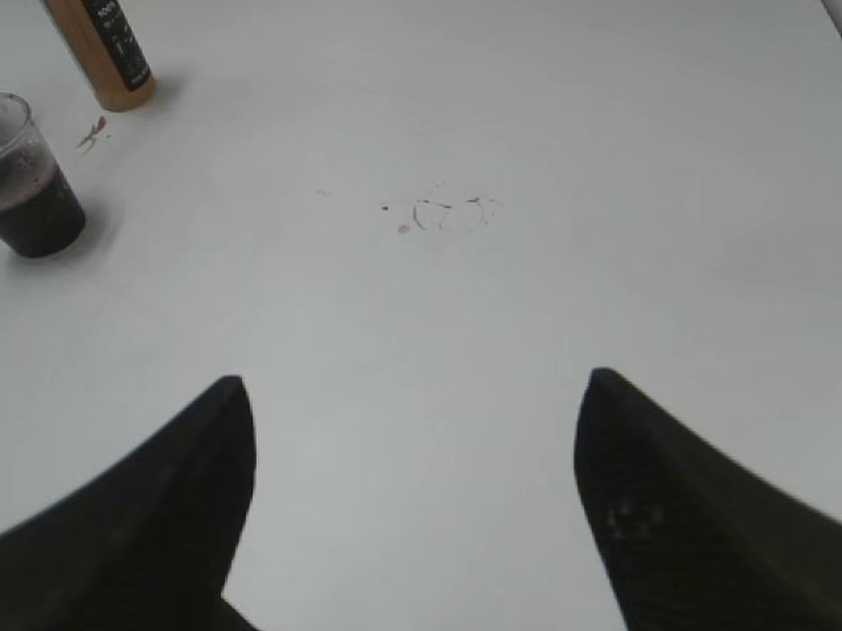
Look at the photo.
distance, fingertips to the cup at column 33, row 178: 39.0 centimeters
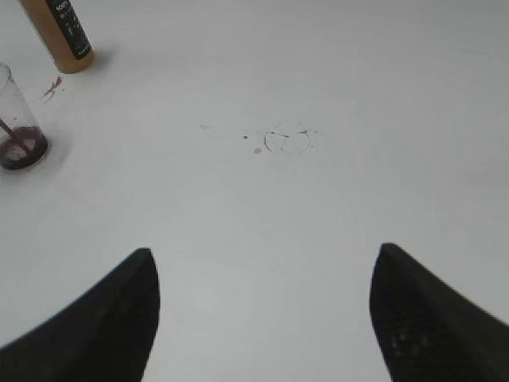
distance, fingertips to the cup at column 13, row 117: 39.2 centimeters
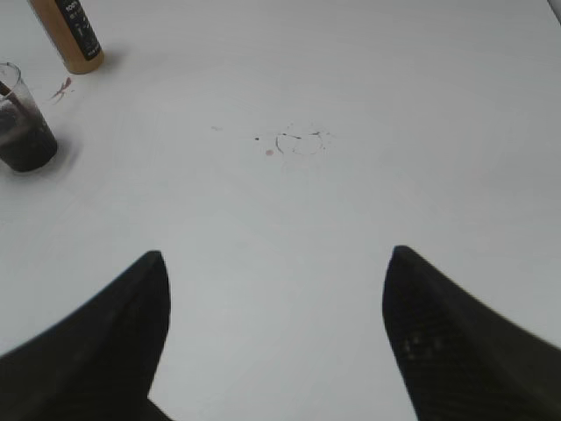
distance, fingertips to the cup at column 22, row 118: 39.0 centimeters
